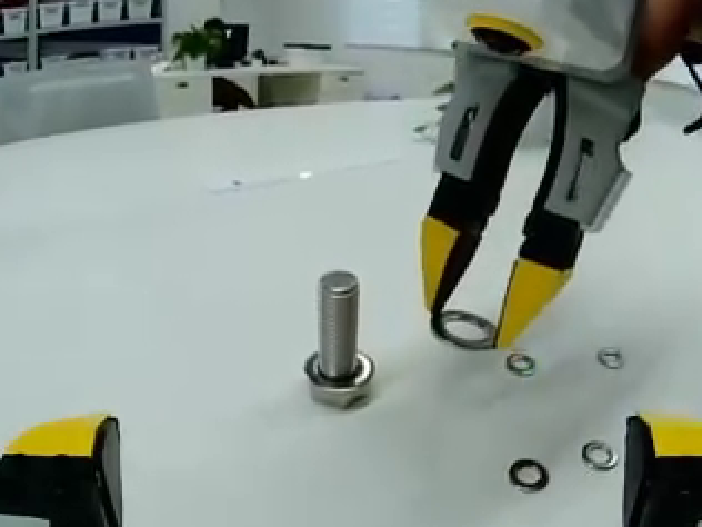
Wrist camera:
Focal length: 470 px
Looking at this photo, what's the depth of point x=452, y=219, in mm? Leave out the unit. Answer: 213
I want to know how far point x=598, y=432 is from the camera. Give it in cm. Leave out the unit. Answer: 20.9
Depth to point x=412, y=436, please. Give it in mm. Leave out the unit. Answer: 215
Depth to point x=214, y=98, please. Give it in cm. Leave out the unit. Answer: 310.3
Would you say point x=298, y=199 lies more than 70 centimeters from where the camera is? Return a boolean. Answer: False
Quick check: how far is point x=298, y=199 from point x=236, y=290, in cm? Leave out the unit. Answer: 21.4
